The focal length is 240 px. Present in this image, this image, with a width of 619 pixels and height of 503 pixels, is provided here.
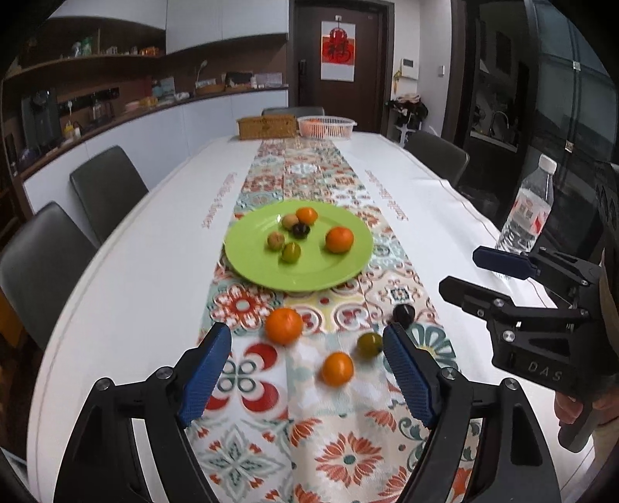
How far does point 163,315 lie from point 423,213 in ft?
1.67

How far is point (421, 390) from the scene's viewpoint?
0.224 feet

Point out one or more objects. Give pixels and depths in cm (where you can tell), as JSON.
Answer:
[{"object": "green plate", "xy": [267, 267], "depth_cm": 31.8}, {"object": "water bottle", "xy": [526, 211]}, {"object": "table runner", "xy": [329, 418], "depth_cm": 18.2}]

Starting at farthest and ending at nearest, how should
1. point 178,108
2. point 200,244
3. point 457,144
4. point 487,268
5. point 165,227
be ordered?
point 457,144 > point 178,108 > point 165,227 > point 200,244 > point 487,268

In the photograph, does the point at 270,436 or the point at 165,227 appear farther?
the point at 165,227

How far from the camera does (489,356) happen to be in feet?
0.70

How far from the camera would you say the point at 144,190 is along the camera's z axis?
0.94m

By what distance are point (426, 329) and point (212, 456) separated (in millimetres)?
268

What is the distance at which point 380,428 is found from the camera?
0.17 m

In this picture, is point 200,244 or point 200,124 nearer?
point 200,244

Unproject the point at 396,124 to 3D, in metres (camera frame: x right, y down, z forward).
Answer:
(0.846, -1.310, 1.864)

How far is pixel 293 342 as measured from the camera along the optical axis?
0.23 m

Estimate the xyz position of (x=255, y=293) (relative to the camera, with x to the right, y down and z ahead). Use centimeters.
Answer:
(-6.5, 3.8, 29.6)

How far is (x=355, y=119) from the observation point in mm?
2101

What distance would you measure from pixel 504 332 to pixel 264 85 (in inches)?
88.74

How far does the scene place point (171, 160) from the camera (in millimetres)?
1424

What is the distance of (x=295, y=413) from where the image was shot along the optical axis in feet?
0.61

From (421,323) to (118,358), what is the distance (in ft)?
1.24
